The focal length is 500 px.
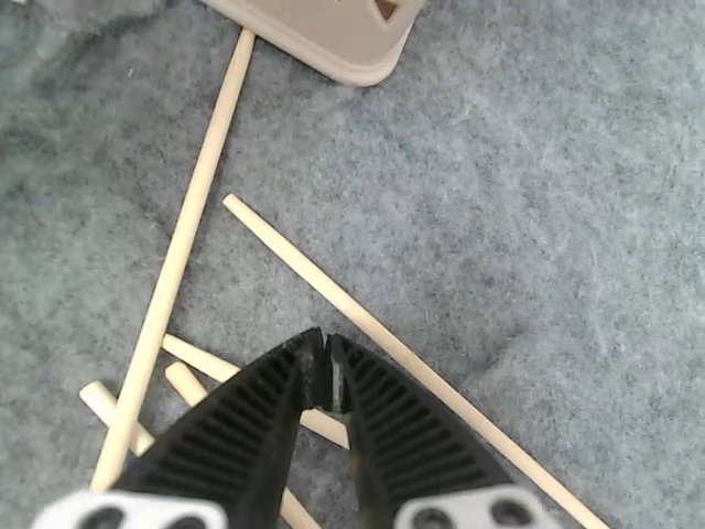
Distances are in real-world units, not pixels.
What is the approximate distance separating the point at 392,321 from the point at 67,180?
0.105 meters

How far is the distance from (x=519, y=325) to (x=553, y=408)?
0.032 m

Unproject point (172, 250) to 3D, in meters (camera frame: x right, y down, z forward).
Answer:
(-0.054, -0.004, 0.141)

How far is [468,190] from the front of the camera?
188 millimetres

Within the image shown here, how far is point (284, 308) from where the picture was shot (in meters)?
0.155

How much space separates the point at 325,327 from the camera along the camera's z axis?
158 millimetres

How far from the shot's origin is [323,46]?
0.165m

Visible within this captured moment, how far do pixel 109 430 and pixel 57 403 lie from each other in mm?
15

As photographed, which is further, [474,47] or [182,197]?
[474,47]

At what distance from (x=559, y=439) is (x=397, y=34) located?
5.91 inches

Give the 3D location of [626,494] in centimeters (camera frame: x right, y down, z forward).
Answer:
(9.7, 8.5, 18.4)

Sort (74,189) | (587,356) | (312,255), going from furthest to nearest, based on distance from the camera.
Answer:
1. (587,356)
2. (312,255)
3. (74,189)

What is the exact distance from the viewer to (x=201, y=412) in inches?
3.76

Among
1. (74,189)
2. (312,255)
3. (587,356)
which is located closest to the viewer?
(74,189)

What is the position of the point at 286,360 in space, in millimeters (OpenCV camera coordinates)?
(-18, 23, 118)

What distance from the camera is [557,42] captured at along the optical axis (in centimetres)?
21.8

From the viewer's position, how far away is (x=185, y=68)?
0.158 m

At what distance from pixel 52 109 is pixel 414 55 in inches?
4.88

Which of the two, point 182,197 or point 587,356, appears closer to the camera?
point 182,197

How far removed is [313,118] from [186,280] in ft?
0.228

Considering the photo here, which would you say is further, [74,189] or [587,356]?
[587,356]

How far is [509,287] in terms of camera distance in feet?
0.609

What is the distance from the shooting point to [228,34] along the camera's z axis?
16.6cm
